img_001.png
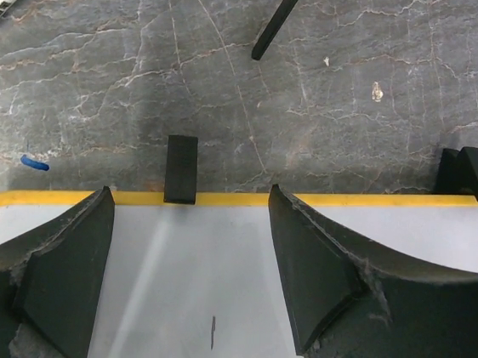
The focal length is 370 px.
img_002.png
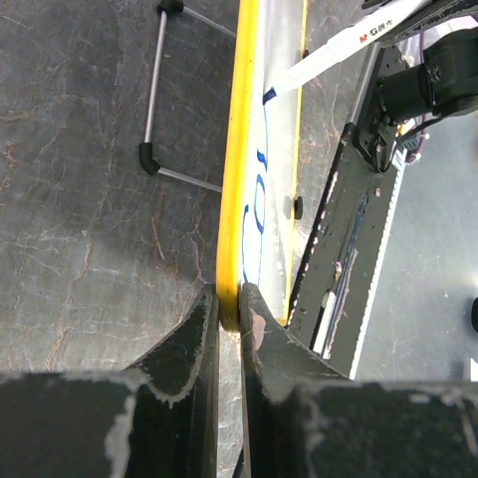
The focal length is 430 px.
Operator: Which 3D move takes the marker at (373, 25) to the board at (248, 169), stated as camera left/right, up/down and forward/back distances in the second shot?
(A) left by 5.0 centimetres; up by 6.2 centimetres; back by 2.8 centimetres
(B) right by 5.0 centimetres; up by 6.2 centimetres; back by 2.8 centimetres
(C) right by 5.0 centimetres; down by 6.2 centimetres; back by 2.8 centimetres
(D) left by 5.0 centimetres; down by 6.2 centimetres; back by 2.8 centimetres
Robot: D
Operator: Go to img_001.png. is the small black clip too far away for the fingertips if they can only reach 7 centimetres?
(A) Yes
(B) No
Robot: A
